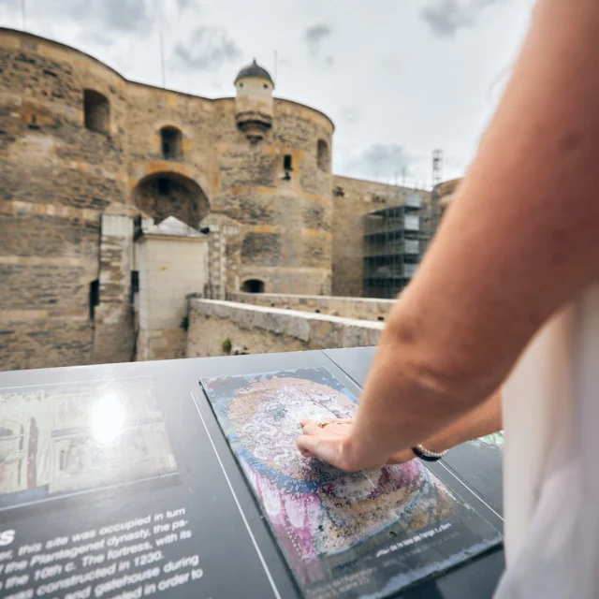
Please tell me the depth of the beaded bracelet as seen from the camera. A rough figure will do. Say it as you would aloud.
Sixty-six centimetres.
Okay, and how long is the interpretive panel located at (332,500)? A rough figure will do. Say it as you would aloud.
Forty-four centimetres.
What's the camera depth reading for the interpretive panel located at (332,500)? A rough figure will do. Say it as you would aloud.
Sixty-six centimetres.
